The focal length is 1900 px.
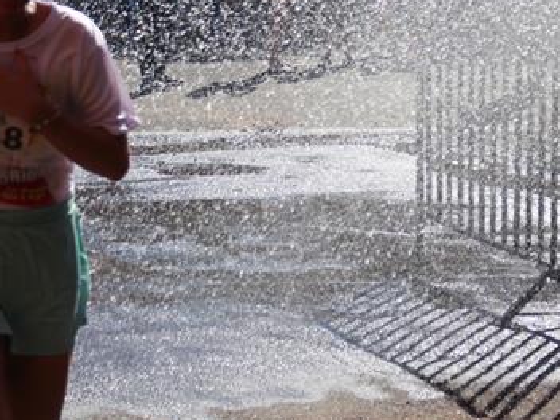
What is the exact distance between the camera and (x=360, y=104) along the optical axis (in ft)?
51.0

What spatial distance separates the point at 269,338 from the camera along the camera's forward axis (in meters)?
7.40

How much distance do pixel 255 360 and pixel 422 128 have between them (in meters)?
2.26

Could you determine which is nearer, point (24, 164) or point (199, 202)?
point (24, 164)

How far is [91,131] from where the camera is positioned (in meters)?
4.06

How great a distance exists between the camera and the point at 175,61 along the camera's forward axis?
772 inches

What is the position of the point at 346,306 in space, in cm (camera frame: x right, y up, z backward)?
(28, -40, -799)

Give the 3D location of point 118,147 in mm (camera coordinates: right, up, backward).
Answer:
(-351, 136, -4119)

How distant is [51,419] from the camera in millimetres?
4278

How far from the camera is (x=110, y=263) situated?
353 inches

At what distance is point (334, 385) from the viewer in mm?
6686

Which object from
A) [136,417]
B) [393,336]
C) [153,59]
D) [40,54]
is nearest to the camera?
[40,54]

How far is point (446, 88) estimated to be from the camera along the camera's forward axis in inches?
343

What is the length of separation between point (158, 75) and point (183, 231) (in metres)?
7.43

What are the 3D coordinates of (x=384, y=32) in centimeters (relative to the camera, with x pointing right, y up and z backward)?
(118, 200, -2142)

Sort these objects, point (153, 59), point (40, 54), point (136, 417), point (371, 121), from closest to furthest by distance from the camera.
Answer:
point (40, 54) < point (136, 417) < point (371, 121) < point (153, 59)

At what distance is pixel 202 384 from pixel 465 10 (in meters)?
10.6

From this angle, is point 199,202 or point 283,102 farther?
point 283,102

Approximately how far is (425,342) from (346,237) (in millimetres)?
2295

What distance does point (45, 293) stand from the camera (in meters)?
4.16

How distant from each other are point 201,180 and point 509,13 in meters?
3.49

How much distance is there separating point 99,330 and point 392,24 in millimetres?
14817

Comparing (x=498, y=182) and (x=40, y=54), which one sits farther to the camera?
(x=498, y=182)
